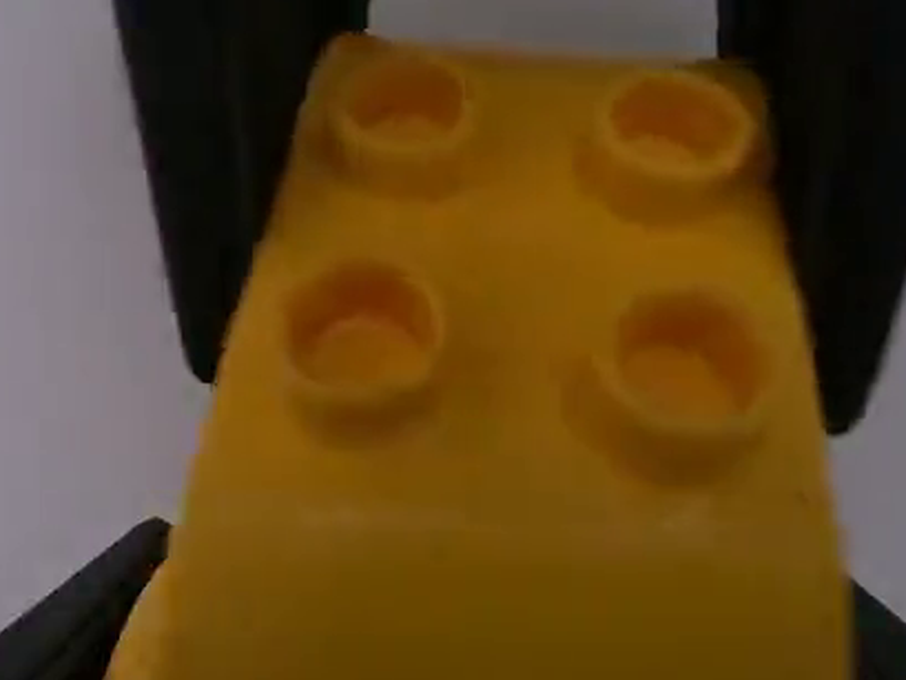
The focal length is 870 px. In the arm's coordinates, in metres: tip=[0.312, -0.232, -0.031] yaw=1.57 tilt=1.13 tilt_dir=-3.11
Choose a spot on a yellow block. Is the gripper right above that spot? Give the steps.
Yellow block: pixel (510, 512)
Going straight down, the gripper lands at: (453, 563)
Gap right in the picture ≈ 0.006 m
Gap up in the picture ≈ -0.016 m (as if seen from straight overhead; perspective puts the point's pixel above the landing spot)
Picture right, in the arm's axes = (cos(yaw), sin(yaw)) = (cos(1.57), sin(1.57)) = (0.001, 1.000)
Picture up, in the arm's axes = (-sin(yaw), cos(yaw)) = (-1.000, 0.001)
Move = gap right × picture right + gap up × picture up = 0.006 × (0.001, 1.000) + (-0.016) × (-1.000, 0.001) = (0.016, 0.006) m
Goal = tip + move = (0.312, -0.232) + (0.016, 0.006) = (0.328, -0.226) m
Length of the move = √(0.016² + 0.006²) = 0.017 m
Lined up (within 0.02 m)? 0.017 < 0.02, so yes
